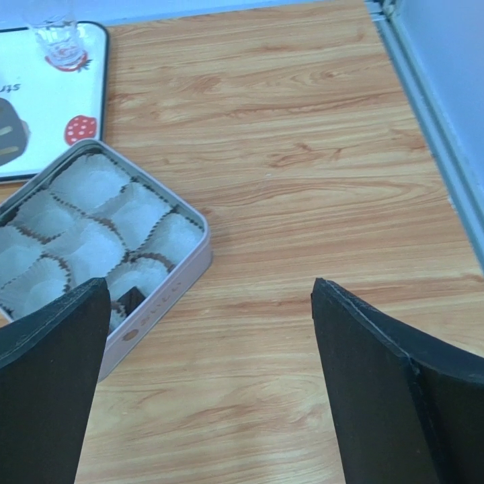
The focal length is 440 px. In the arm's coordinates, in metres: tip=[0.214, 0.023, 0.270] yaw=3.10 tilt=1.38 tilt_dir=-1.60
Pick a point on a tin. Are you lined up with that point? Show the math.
Tin: at (170, 292)
Spot straight below the gripper: (229, 404)
Offset right in the image ≈ -0.051 m
Offset up in the image ≈ 0.093 m
Image right, in the arm's axes = (cos(yaw), sin(yaw)) = (cos(3.10), sin(3.10)) = (-0.999, 0.042)
Image up, in the arm's axes = (-sin(yaw), cos(yaw)) = (-0.042, -0.999)
Move = offset right × image right + offset up × image up = -0.051 × (-0.999, 0.042) + 0.093 × (-0.042, -0.999) = (0.047, -0.095) m
Goal = tip + move = (0.214, 0.023) + (0.047, -0.095) = (0.261, -0.072) m
Distance to move = √(0.047² + (-0.095)²) = 0.106 m
Lined up (within 0.02 m)? 0.106 ≥ 0.02, so no
